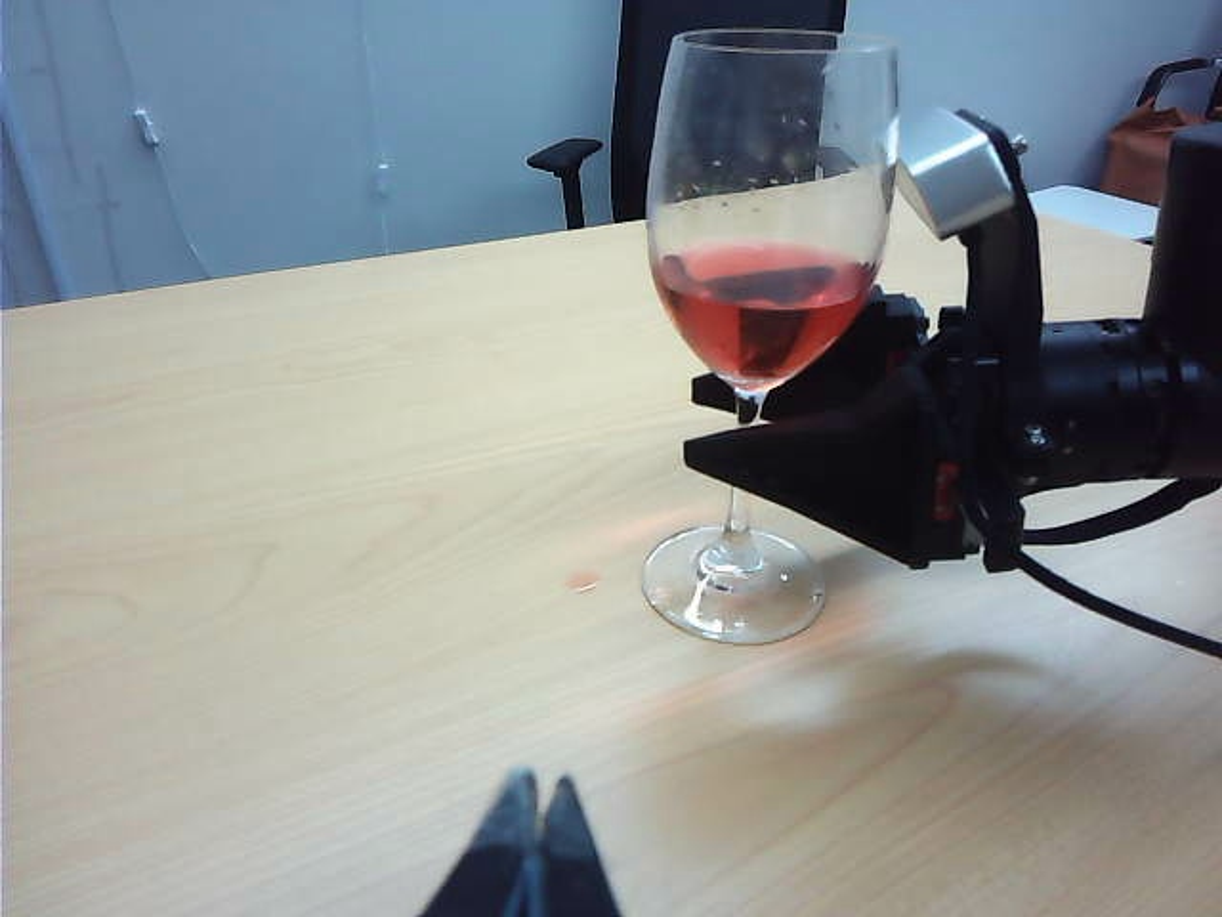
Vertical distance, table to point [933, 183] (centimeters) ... 17
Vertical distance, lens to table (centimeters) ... 23
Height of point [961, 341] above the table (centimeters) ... 12
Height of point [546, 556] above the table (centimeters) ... 0
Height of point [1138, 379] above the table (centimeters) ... 11
